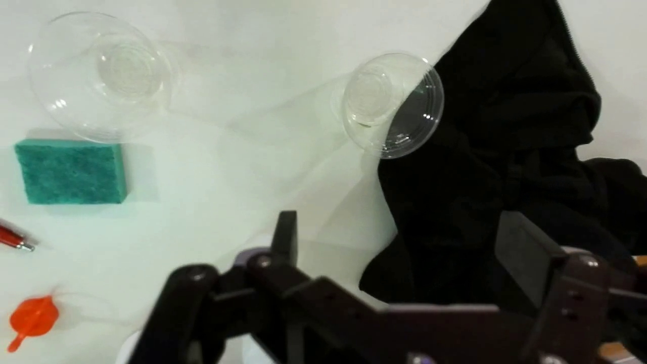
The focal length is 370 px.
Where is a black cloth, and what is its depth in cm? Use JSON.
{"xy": [479, 176], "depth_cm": 40.3}
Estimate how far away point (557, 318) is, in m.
0.08
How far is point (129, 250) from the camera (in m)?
0.42
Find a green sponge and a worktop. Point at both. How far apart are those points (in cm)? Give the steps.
Green sponge: at (74, 172), depth ≈ 35.5 cm
Worktop: at (201, 202), depth ≈ 41.4 cm
Gap across the image ≈ 10.7 cm
Depth gap = 41.4 − 35.5 = 5.9 cm
Distance = √(gap across the image² + depth gap²) = √(10.7² + 5.9²) = 12.2 cm
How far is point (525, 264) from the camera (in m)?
0.14
